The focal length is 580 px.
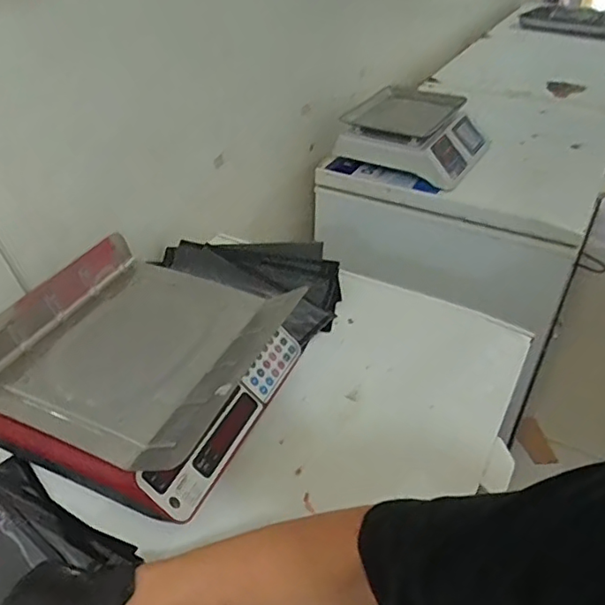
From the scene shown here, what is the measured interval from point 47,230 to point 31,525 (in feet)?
1.484

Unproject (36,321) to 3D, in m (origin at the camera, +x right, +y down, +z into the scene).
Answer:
(-0.371, 0.026, 0.789)

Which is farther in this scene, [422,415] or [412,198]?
[412,198]

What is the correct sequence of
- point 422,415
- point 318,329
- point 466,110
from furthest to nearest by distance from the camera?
point 466,110
point 318,329
point 422,415

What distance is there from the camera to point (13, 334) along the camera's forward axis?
75.5 centimetres

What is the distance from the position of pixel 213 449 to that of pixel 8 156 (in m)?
0.517

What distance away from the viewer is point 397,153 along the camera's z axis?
148.6 centimetres

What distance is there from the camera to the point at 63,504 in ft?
2.290

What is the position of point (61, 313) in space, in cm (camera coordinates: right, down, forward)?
(-35.2, 1.7, 82.6)

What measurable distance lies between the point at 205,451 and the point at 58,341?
0.276m

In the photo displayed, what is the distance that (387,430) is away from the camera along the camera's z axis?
82.9 cm

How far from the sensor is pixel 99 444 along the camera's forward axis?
64.3 cm

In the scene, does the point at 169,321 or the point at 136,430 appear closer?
the point at 136,430

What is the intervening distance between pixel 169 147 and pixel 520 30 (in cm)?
176.6

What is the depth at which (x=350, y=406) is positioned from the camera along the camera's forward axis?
33.23 inches

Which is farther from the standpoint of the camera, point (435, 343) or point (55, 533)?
point (435, 343)

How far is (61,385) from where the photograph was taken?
0.738m

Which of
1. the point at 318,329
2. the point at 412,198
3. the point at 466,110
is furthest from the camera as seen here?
the point at 466,110

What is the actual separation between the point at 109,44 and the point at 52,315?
0.542 m

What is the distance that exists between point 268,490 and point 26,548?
0.972 feet

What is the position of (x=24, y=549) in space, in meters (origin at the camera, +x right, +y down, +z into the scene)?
(-0.318, 0.283, 0.634)

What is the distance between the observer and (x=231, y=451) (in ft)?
2.405

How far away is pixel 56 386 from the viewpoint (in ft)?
2.402
